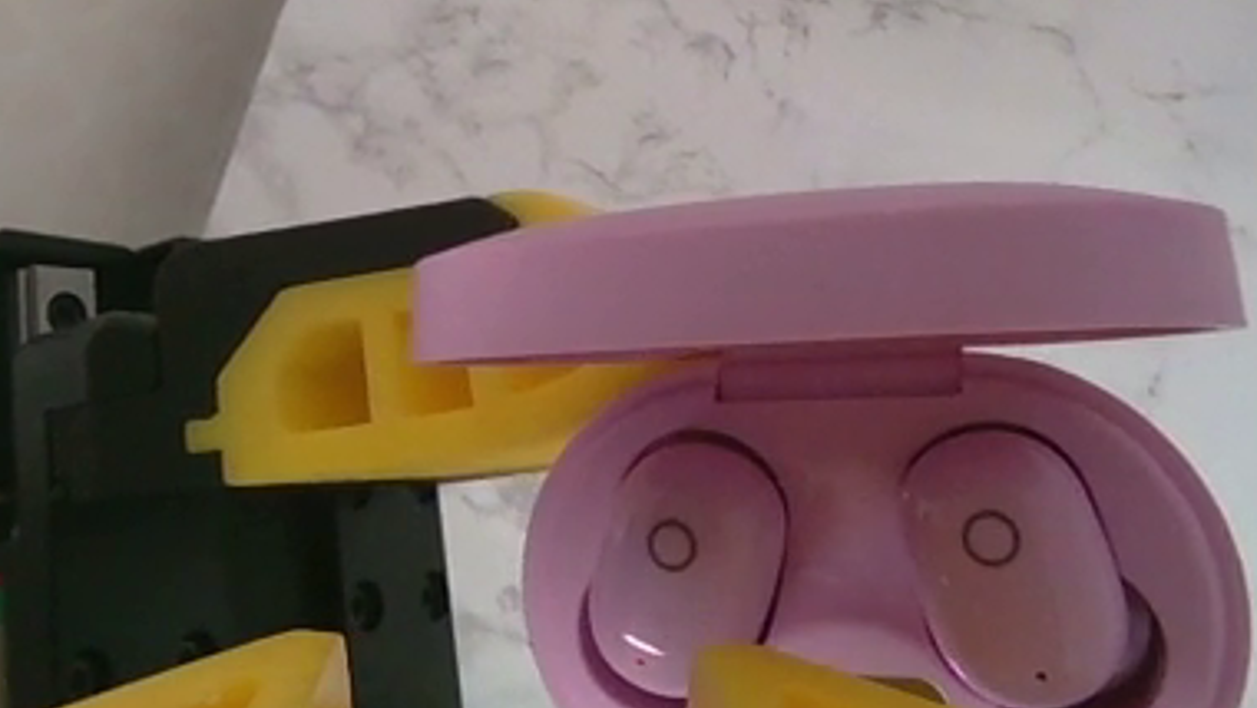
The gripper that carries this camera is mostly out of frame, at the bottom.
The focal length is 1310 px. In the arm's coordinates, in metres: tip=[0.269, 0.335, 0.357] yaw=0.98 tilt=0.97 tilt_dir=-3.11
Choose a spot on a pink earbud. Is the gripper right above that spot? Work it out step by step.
Pink earbud: pixel (693, 554)
Where the gripper would land: (682, 678)
Gap right in the image ≈ 0.001 m
Gap up in the image ≈ 0.009 m
Image right, in the arm's axes = (cos(yaw), sin(yaw)) = (cos(0.98), sin(0.98)) = (0.557, 0.830)
Image up, in the arm's axes = (-sin(yaw), cos(yaw)) = (-0.830, 0.557)
Move = gap right * image right + gap up * image up = 0.001 * (0.557, 0.830) + 0.009 * (-0.830, 0.557) = (-0.007, 0.006) m
Goal = tip + move = (0.269, 0.335) + (-0.007, 0.006) = (0.262, 0.341) m
Distance to move = sqrt((-0.007)^2 + 0.006^2) = 0.009 m
Lined up (within 0.02 m)? 0.009 < 0.02, so yes
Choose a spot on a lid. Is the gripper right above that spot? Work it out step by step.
Lid: pixel (934, 263)
Where the gripper would land: (682, 678)
Gap right in the image ≈ 0.035 m
Gap up in the image ≈ 0.026 m
Image right, in the arm's axes = (cos(yaw), sin(yaw)) = (cos(0.98), sin(0.98)) = (0.557, 0.830)
Image up, in the arm's axes = (-sin(yaw), cos(yaw)) = (-0.830, 0.557)
Move = gap right * image right + gap up * image up = 0.035 * (0.557, 0.830) + 0.026 * (-0.830, 0.557) = (-0.002, 0.044) m
Goal = tip + move = (0.269, 0.335) + (-0.002, 0.044) = (0.267, 0.379) m
Distance to move = sqrt((-0.002)^2 + 0.044^2) = 0.044 m
Lined up (within 0.02 m)? 0.044 >= 0.02, so no
